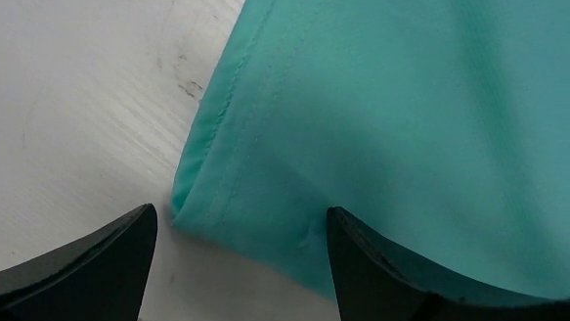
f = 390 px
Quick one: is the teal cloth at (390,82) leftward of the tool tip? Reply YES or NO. NO
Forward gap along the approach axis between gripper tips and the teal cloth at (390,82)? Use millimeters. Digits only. 33
